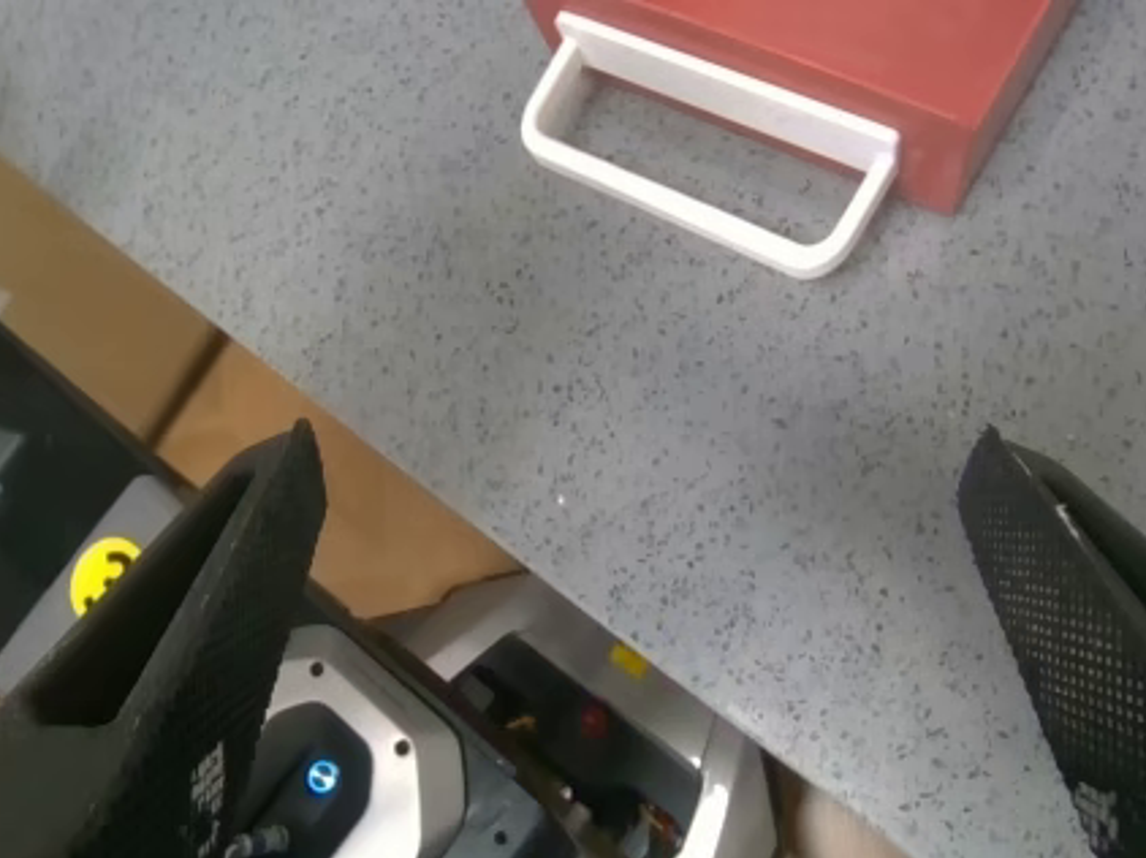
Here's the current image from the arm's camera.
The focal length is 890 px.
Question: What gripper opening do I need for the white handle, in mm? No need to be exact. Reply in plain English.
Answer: Somewhere near 58 mm.

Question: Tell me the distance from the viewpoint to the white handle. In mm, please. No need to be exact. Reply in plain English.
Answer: It's 329 mm away.

